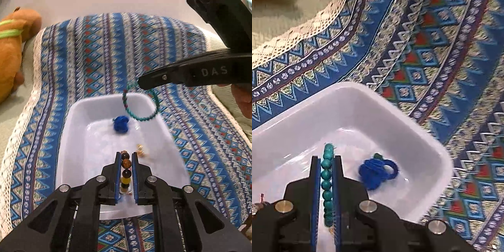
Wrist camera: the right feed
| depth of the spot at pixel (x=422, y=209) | 9 inches |
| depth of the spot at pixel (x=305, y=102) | 12 inches |
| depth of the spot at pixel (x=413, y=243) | 3 inches |
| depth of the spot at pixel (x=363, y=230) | 3 inches |
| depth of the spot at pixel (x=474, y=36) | 12 inches |
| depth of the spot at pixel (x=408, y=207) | 10 inches |
